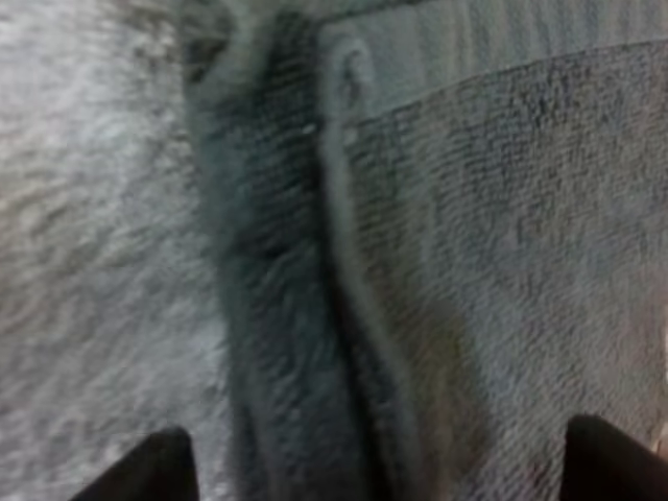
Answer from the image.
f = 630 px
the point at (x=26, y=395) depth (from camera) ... 8.9 cm
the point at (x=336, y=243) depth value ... 10.7 cm
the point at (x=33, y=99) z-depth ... 8.0 cm
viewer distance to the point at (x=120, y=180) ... 9.2 cm
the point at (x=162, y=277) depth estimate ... 8.7 cm
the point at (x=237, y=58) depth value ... 9.1 cm
